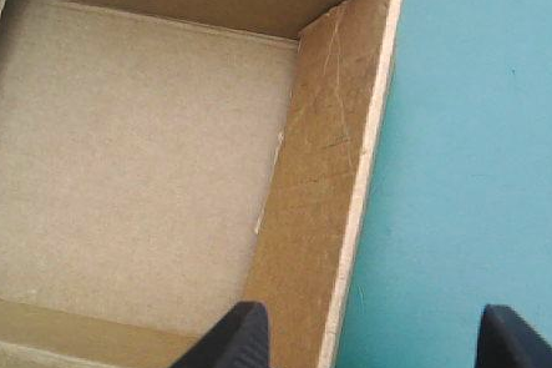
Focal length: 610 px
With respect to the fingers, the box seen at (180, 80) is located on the left.
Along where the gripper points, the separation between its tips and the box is 26 cm.
